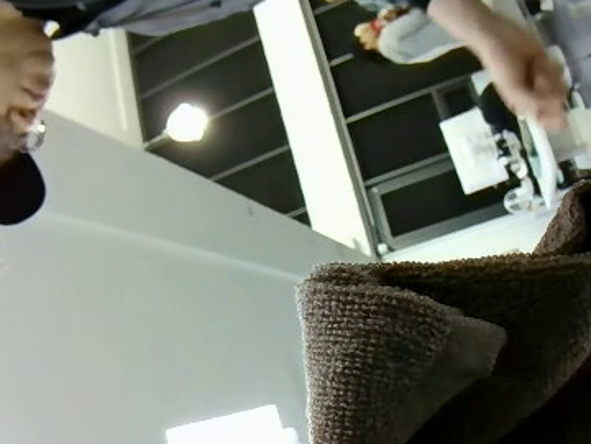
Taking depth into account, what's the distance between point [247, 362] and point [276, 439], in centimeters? ~47.9 centimeters
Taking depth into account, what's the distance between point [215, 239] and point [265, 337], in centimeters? ~68.4 centimeters
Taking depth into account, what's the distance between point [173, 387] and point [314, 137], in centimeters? ~436.6 centimeters
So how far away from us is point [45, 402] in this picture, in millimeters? ~1932 millimeters
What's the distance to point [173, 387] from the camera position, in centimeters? ~262.9 centimeters
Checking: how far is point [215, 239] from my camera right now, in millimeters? ~3487 millimeters
